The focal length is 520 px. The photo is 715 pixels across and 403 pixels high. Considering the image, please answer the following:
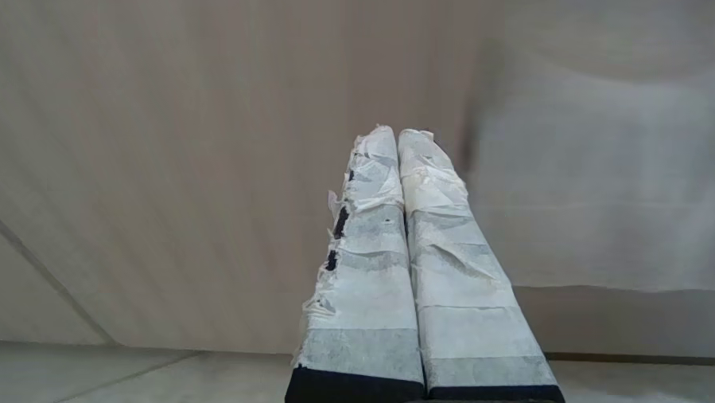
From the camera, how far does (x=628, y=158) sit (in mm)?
376

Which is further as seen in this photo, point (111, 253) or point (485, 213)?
point (111, 253)

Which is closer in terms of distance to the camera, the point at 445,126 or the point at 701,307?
the point at 445,126

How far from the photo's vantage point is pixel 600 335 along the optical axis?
2.031ft

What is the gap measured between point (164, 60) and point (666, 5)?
1.347 ft

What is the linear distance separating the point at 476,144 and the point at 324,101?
0.12m

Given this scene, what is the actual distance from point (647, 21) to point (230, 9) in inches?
13.64

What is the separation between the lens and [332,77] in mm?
300

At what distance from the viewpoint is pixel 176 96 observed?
1.040ft

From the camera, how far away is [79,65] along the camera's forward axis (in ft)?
0.99

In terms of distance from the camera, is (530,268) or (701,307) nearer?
(530,268)

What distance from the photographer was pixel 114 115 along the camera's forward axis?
0.33m

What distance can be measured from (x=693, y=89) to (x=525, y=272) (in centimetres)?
20.2

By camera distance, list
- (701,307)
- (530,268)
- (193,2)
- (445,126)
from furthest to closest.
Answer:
(701,307)
(530,268)
(445,126)
(193,2)

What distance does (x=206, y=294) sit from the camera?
0.54 meters

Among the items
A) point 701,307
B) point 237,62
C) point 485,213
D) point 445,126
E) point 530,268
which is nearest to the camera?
point 237,62

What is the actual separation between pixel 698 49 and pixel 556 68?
12.9 centimetres

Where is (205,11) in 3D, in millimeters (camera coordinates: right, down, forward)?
(-80, -100, 267)

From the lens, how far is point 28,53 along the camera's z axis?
0.29m

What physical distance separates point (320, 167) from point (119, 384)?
1.694ft

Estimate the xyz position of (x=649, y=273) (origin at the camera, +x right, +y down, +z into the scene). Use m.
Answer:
(0.260, 0.064, 0.465)

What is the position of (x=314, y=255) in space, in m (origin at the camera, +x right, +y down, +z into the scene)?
(-0.039, 0.048, 0.466)

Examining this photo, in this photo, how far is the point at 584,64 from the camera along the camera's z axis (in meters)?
0.37
